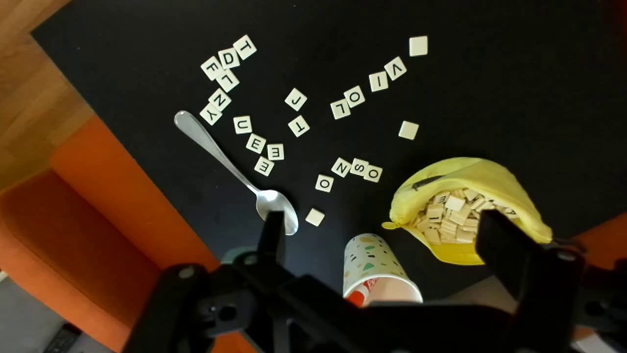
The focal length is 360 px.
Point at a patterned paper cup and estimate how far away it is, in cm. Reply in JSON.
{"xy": [372, 263], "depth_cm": 39.8}
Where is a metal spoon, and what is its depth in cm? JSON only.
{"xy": [215, 149], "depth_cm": 42.6}
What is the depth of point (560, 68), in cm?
40.3
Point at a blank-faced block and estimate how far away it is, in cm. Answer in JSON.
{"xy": [315, 217], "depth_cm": 46.1}
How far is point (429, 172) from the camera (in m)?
0.43
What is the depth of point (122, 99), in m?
0.41
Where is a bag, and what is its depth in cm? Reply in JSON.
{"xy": [482, 179], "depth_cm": 39.8}
